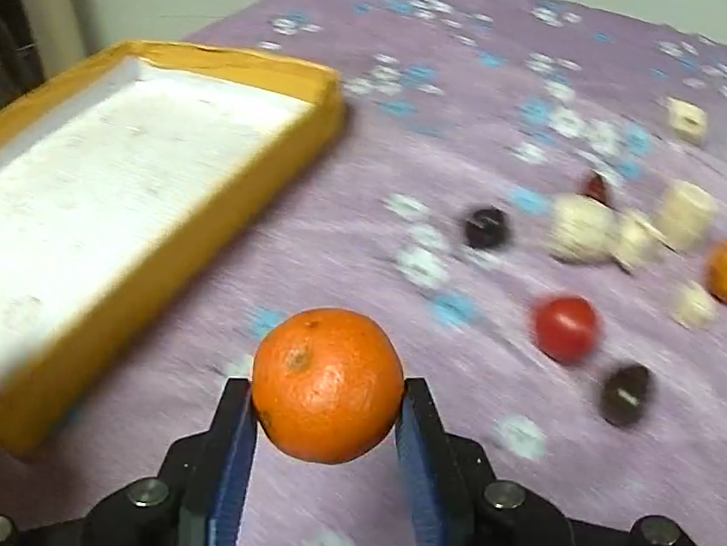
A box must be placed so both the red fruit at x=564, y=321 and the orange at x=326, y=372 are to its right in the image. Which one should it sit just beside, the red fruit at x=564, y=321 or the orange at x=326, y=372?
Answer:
the orange
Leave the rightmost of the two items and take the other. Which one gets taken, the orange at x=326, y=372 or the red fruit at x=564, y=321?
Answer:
the orange
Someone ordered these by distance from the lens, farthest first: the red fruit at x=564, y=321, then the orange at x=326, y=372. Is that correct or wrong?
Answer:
correct
